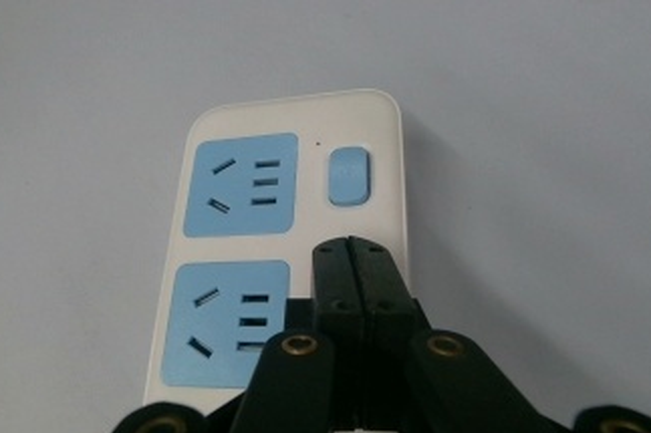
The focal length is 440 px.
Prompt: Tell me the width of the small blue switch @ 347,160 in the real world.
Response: 1.1 centimetres

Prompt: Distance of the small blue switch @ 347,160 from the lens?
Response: It's about 12.6 centimetres away.

